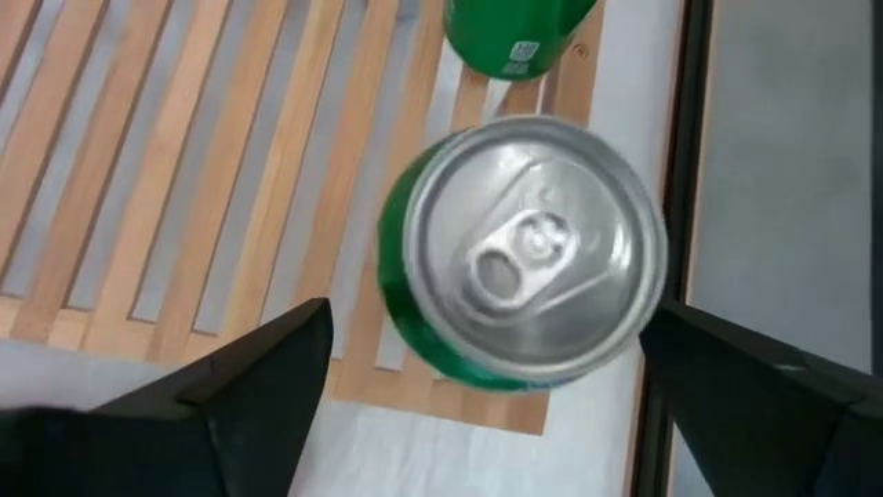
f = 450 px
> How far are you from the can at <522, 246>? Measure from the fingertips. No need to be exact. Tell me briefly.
It measures 0.03 m.
